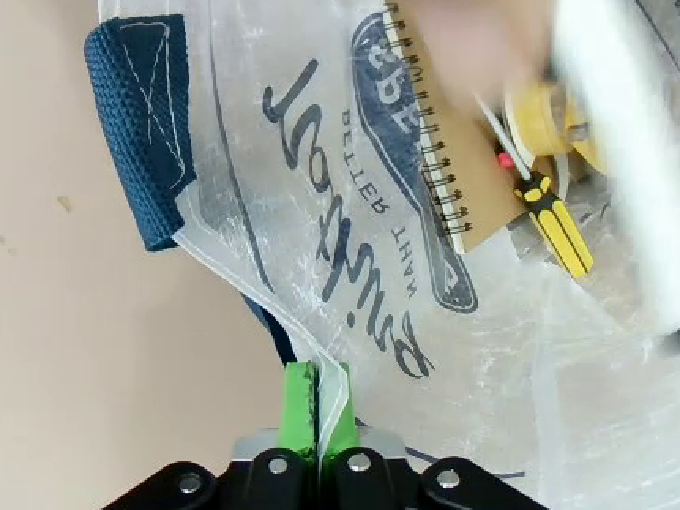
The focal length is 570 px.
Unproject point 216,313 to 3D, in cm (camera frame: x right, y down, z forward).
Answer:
(-8.0, 3.8, 36.5)

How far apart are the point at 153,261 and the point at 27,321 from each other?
0.109m

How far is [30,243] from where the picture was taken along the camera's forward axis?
1.162ft

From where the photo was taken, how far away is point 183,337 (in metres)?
0.367

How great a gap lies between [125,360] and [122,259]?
0.070m

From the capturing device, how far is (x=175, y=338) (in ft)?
1.205

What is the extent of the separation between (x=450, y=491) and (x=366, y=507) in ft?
0.056

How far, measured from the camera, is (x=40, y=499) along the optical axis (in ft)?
1.261

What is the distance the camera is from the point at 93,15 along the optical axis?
0.332 m

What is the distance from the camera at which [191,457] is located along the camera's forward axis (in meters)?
0.381

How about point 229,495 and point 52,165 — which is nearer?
point 229,495

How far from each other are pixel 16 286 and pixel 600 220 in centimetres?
38.1

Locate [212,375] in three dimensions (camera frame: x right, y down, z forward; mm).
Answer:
(-86, 80, 372)

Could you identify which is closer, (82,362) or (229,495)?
(229,495)

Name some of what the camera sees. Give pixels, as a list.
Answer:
- small yellow-handled screwdriver (562, 221)
- brown spiral notebook (459, 153)

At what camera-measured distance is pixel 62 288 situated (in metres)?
0.359

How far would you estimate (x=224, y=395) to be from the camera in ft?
1.227
